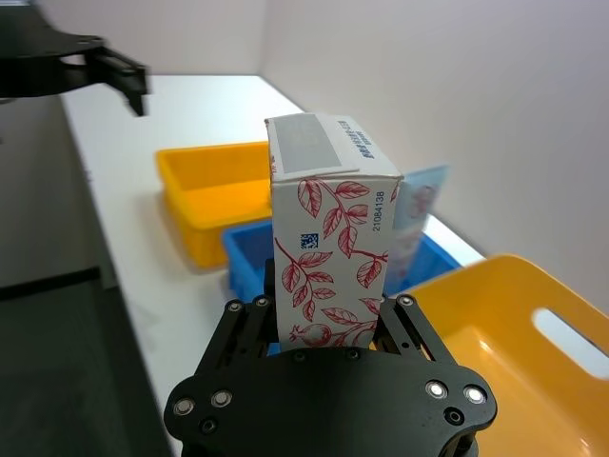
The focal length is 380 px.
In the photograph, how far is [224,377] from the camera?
117mm

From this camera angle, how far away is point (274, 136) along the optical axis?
0.436ft

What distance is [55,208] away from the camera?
1.001 m

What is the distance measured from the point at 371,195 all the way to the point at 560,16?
18.42 inches

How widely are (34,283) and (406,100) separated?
115.9 centimetres

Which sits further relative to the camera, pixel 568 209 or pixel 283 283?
pixel 568 209

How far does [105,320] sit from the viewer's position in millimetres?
1095

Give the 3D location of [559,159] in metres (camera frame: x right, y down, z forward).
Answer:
(0.309, -0.082, 0.452)

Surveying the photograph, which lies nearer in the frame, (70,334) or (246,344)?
(246,344)

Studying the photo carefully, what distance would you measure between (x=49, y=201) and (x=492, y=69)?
3.467ft

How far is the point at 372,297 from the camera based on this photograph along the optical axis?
126 millimetres

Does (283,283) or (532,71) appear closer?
(283,283)

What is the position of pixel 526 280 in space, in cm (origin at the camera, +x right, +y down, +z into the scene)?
(22.8, 5.5, 38.4)

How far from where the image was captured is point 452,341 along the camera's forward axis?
0.415 metres

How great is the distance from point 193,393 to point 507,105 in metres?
0.522

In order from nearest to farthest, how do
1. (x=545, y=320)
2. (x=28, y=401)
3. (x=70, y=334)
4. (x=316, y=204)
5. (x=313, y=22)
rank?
(x=316, y=204)
(x=545, y=320)
(x=313, y=22)
(x=28, y=401)
(x=70, y=334)

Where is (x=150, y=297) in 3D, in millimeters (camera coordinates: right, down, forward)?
(-172, 78, 411)

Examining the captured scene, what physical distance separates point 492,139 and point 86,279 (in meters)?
1.210

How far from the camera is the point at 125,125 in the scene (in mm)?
694

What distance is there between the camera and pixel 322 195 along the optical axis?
0.348 ft

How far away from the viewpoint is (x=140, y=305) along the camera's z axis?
40.1 centimetres

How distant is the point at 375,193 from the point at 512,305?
0.370m

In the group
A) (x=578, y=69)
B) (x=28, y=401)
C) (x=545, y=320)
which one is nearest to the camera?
(x=578, y=69)
